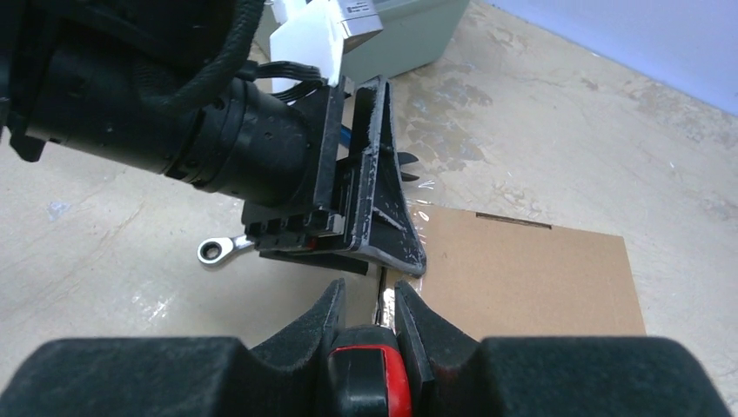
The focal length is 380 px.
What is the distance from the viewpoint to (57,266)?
276 mm

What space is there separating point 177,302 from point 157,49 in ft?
0.685

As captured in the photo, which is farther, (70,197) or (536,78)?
(536,78)

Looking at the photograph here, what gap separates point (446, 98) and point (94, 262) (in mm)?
362

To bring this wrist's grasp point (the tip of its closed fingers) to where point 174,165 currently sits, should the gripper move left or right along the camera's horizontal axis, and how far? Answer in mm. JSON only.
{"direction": "left", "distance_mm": 84}

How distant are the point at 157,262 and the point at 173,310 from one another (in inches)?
1.62

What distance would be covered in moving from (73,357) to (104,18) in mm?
121

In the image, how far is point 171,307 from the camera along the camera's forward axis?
0.900ft

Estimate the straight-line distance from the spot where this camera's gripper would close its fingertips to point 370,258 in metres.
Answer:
0.048

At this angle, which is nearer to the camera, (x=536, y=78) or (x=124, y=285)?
(x=124, y=285)

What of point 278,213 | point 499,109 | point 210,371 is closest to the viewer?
point 210,371

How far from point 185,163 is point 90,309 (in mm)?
185

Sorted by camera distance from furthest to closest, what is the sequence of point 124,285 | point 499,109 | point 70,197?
1. point 499,109
2. point 70,197
3. point 124,285

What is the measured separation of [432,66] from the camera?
444 millimetres

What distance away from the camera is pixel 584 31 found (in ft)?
1.723

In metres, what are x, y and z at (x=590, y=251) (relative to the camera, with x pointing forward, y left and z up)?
(0.269, -0.154, -0.027)

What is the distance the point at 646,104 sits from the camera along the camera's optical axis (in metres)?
0.472

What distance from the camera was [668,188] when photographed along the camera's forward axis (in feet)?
1.340

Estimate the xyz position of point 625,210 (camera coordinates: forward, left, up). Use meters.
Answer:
(0.383, -0.255, 0.003)

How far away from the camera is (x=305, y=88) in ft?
0.661

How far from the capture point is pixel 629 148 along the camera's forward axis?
0.429 meters

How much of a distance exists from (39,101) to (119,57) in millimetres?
29

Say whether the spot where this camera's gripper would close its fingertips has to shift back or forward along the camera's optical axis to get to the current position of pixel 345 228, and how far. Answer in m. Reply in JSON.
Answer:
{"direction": "forward", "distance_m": 0.036}

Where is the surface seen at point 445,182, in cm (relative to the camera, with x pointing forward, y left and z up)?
(36.5, -6.7, 3.0)

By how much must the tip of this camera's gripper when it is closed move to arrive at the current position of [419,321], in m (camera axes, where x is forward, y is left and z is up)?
(-0.050, -0.013, -0.002)

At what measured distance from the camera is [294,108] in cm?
20.6

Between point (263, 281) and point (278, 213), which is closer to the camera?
point (278, 213)
